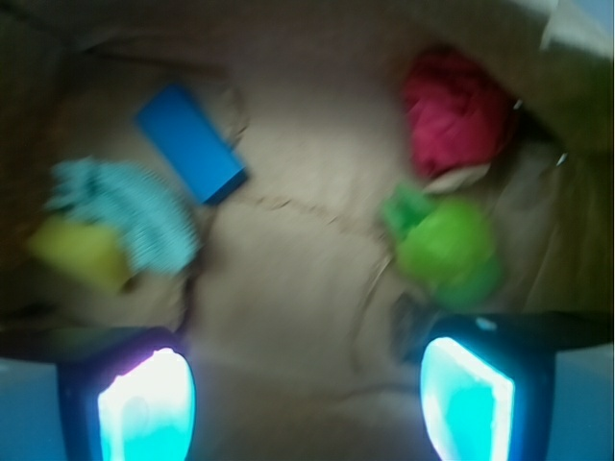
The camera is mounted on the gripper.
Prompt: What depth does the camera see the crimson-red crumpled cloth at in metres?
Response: 0.139 m

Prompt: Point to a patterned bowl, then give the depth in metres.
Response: I don't see the patterned bowl anywhere in the frame.

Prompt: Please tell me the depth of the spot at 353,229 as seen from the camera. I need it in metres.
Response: 0.186 m

